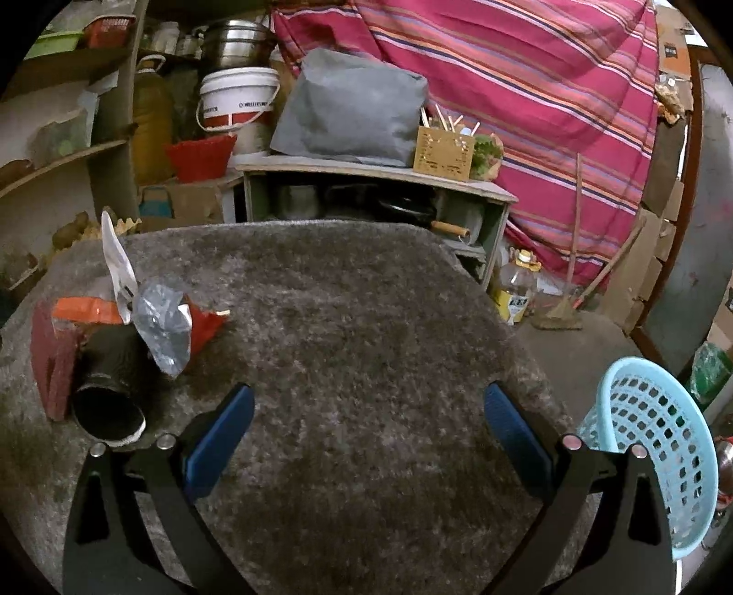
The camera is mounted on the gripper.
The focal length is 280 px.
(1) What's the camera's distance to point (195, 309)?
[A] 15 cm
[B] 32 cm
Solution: [A] 15 cm
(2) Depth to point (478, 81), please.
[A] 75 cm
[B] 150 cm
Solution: [A] 75 cm
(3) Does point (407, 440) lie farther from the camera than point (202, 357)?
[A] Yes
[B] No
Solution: [B] No
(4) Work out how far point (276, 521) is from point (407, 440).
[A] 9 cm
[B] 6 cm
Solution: [A] 9 cm
